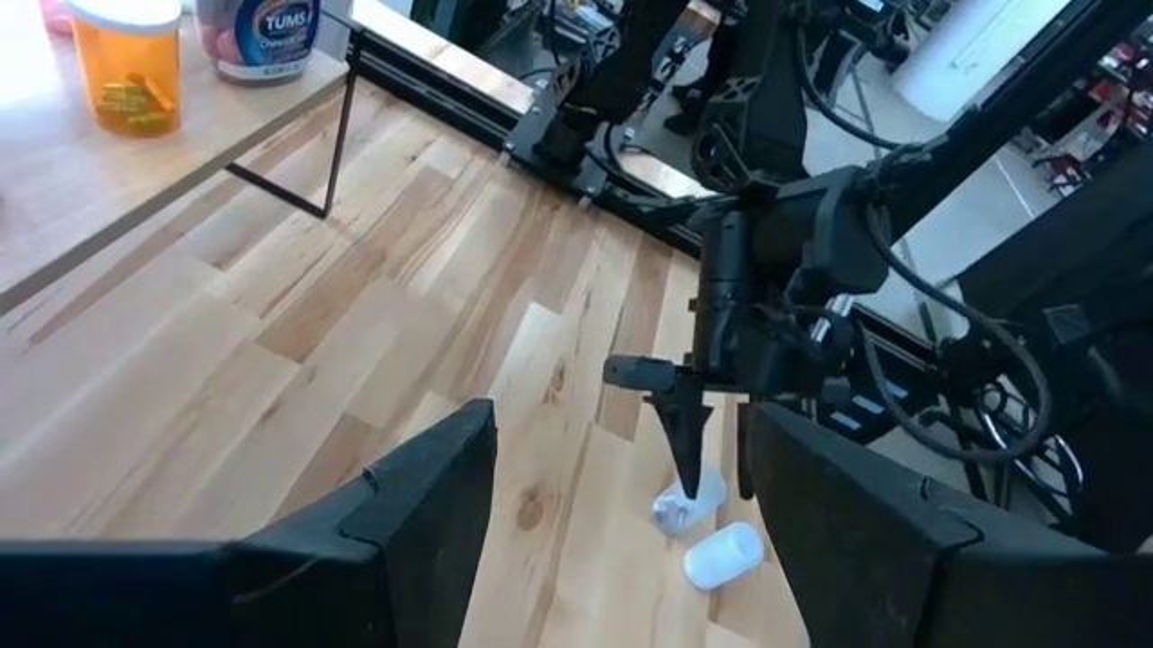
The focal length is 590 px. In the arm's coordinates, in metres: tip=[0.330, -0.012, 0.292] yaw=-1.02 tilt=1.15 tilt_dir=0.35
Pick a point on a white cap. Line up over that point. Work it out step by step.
White cap: at (726, 555)
Where the gripper would land: below the image
Offset right in the image ≈ 0.218 m
Offset up in the image ≈ 0.107 m
Image right, in the arm's axes = (cos(yaw), sin(yaw)) = (cos(-1.02), sin(-1.02)) = (0.523, -0.852)
Image up, in the arm's axes = (-sin(yaw), cos(yaw)) = (0.852, 0.523)
Move = offset right × image right + offset up × image up = 0.218 × (0.523, -0.852) + 0.107 × (0.852, 0.523) = (0.205, -0.130) m
Goal = tip + move = (0.330, -0.012) + (0.205, -0.130) = (0.535, -0.142) m
Length of the move = √(0.205² + (-0.130)²) = 0.243 m
Lined up before the move (within 0.02 m)? 0.243 ≥ 0.02, so no
